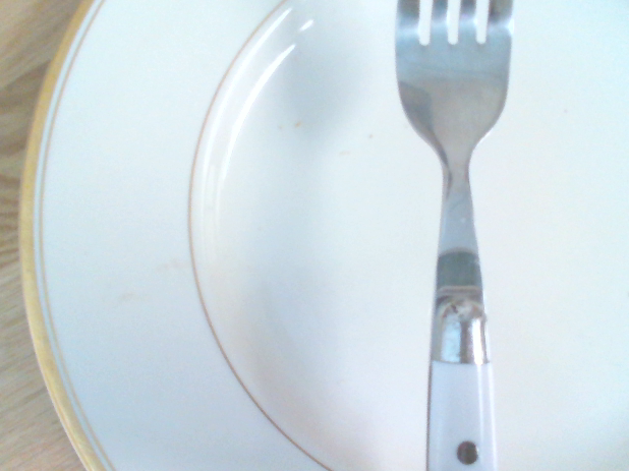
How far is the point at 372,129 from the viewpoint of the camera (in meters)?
0.186

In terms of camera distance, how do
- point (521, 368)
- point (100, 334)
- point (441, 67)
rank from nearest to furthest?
point (441, 67) < point (100, 334) < point (521, 368)

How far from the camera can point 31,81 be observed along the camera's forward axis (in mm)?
196

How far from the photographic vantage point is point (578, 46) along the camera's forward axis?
7.56 inches

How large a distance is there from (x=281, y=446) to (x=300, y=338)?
30mm

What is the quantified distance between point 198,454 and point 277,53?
11.4 cm

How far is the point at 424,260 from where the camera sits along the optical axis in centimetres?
18.4

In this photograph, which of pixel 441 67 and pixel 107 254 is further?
pixel 107 254

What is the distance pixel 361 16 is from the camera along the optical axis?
7.29 inches

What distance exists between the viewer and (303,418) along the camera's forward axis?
17.6 centimetres

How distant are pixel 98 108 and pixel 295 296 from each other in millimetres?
76

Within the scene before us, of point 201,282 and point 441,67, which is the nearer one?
point 441,67

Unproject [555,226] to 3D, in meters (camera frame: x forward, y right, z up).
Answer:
(0.188, 0.073, 0.003)

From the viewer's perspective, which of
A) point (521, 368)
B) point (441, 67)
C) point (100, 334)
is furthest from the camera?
point (521, 368)

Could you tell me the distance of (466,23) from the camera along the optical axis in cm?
14.7

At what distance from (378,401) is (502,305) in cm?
4.7

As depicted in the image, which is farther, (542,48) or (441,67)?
(542,48)

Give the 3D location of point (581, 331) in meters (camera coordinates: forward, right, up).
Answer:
(0.187, 0.080, -0.029)

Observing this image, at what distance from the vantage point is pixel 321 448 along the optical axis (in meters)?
0.175

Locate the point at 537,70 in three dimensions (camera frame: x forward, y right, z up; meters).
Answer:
(0.192, 0.069, 0.051)

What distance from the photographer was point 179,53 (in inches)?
6.86

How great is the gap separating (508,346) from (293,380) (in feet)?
0.215
